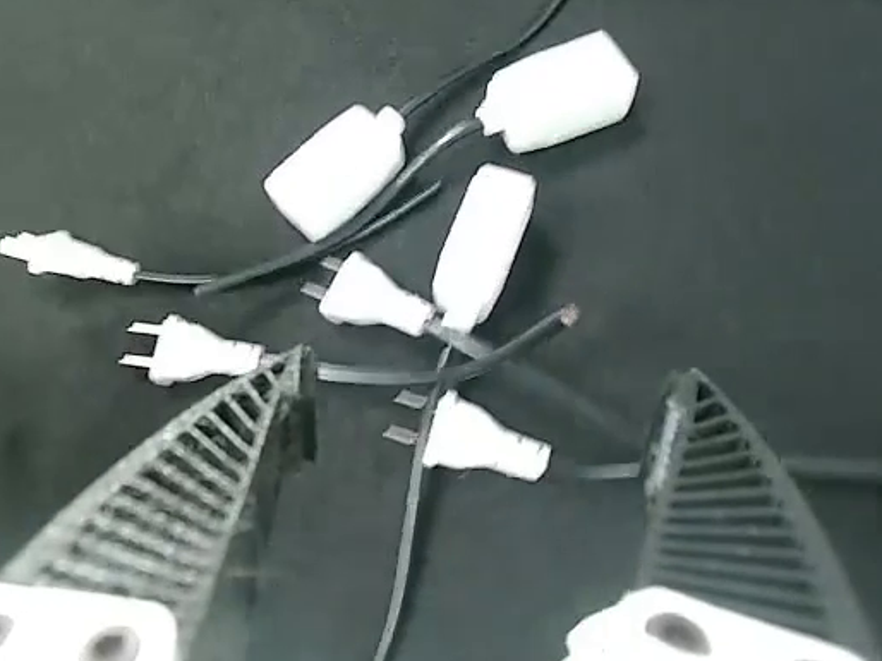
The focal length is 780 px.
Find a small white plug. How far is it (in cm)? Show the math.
Location: (189, 352)
Edges: (182, 382), (201, 327)
Span in the image = sqrt((201 - 182)^2 + (382 - 327)^2) = 58 px
Actual span: about 2.1 cm
Depth = focal length * actual span / span in the image = 780 * 2.1 / 58 = 28.2 cm
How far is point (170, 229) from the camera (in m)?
0.315
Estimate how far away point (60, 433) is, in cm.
29.1
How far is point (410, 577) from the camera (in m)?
0.251
